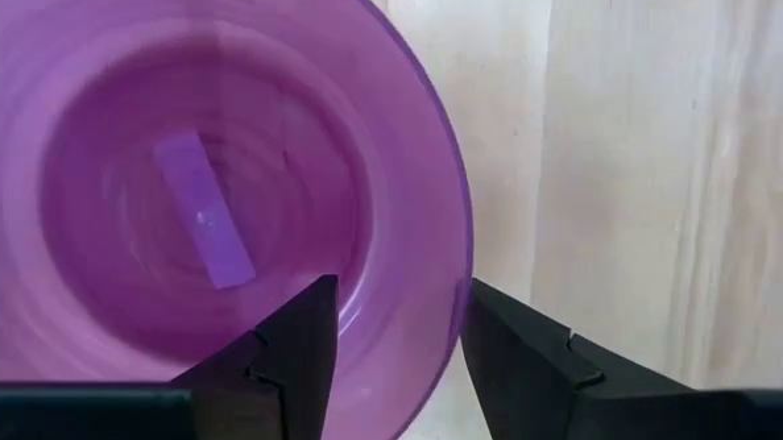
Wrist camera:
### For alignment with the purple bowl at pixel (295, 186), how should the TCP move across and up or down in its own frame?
left 3.0 cm; up 2.5 cm

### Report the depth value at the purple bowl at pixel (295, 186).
about 12.3 cm

